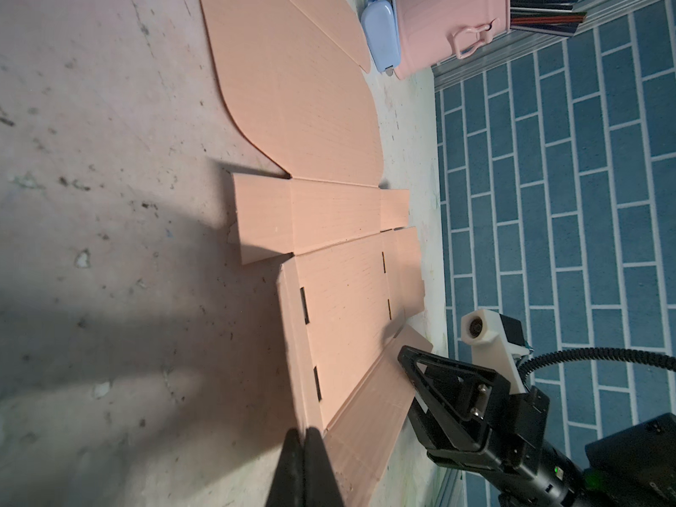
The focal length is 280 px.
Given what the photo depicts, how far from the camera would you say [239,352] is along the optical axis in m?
0.120

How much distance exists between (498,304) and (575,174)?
253 millimetres

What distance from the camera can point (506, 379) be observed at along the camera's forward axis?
258 millimetres

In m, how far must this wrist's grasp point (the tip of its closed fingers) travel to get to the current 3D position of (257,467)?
0.055

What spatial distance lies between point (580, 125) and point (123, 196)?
741mm

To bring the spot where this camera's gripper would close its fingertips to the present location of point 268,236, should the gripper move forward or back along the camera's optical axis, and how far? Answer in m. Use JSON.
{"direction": "forward", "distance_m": 0.051}

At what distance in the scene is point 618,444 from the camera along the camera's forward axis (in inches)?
9.11

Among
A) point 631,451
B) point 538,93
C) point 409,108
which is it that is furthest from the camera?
point 538,93

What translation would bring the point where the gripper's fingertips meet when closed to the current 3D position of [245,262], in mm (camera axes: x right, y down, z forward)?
(-30, -54, 38)

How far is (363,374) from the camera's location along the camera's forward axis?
8.55 inches

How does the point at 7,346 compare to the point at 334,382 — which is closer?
the point at 7,346

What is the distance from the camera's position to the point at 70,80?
0.077 m

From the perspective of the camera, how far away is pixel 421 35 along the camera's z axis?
0.352 meters

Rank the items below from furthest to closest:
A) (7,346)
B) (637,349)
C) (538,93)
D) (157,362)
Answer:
1. (538,93)
2. (637,349)
3. (157,362)
4. (7,346)

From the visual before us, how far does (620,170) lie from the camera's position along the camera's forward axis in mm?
564

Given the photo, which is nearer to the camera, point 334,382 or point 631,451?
point 334,382

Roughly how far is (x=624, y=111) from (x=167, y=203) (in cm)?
74.6

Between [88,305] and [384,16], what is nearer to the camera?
[88,305]

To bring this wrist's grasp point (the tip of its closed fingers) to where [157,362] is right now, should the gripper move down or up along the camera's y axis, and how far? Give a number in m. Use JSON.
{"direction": "up", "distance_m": 0.023}

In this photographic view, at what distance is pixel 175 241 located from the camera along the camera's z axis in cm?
9.9

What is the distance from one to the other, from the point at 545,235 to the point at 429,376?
46.8 centimetres

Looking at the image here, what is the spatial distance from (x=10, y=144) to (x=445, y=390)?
306 millimetres

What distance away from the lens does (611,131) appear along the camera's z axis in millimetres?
578

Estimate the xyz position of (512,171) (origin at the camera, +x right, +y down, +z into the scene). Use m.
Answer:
(0.342, -0.148, 0.638)

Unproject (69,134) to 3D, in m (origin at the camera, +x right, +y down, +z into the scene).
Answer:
(-0.077, -0.032, 0.075)

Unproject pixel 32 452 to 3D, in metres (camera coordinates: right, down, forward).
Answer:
(-0.077, 0.046, 0.058)

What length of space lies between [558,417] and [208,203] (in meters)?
0.692
